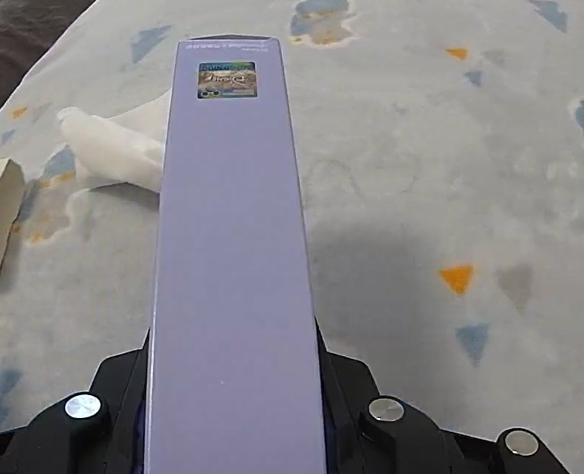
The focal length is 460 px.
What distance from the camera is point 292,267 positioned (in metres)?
0.09

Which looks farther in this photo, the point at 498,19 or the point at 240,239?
the point at 498,19

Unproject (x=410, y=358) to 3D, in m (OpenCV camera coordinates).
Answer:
(0.048, 0.048, 0.172)

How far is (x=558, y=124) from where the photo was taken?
231 millimetres

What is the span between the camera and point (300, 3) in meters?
0.34

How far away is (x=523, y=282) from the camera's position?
7.17 inches

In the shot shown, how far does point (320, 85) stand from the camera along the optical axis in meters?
0.28

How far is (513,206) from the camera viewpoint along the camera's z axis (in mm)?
205

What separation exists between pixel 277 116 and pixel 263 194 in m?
0.02

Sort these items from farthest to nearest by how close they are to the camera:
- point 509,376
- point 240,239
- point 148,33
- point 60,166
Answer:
point 148,33 > point 60,166 > point 509,376 > point 240,239

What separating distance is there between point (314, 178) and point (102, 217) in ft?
0.39

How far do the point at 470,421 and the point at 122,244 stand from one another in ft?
0.60

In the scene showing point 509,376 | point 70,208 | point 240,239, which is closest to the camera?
point 240,239

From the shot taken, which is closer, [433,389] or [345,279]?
[433,389]

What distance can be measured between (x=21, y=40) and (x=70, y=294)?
1.870 feet

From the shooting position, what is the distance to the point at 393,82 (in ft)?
0.88

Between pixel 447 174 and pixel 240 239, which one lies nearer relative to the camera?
pixel 240 239

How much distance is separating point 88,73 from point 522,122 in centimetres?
32.5

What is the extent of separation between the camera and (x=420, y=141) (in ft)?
0.78

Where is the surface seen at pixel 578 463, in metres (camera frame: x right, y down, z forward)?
(0.114, 0.087, 0.134)

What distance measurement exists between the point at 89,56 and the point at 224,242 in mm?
340

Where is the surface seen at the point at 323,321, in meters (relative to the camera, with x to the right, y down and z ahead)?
(0.013, 0.035, 0.187)

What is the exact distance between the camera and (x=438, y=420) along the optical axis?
15.6 cm
